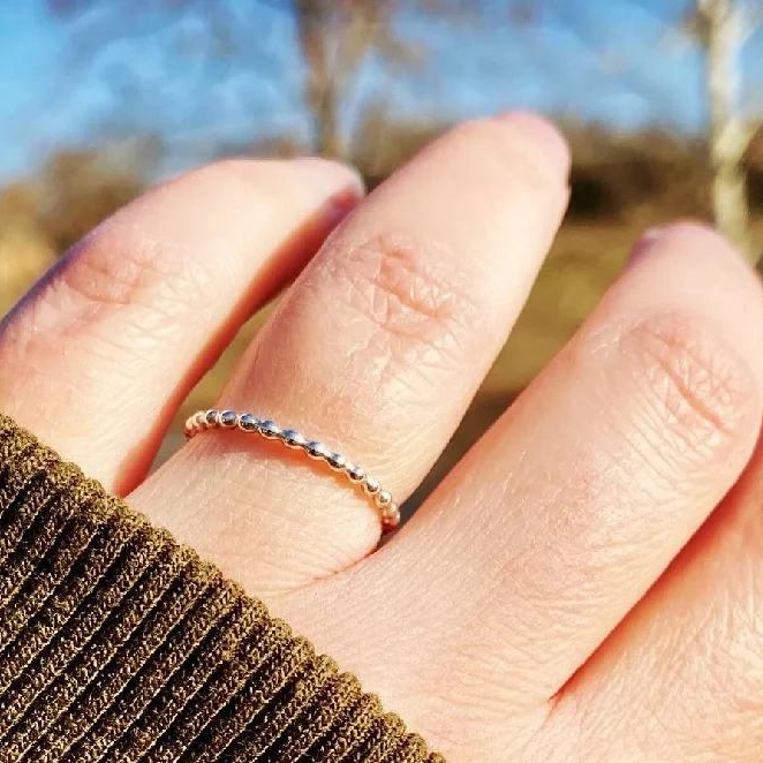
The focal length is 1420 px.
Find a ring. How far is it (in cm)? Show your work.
Pixel: (306, 446)
Edge pixels: (199, 412), (400, 511)
Apparent span = sqrt((400 - 199)**2 + (511 - 412)**2) = 224 px
True span ~ 1.9 cm
Distance = focal length * true span / apparent span = 1420 * 1.9 / 224 = 12.0 cm
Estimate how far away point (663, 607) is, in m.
0.12
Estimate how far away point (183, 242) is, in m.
0.13
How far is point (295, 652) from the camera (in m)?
0.10
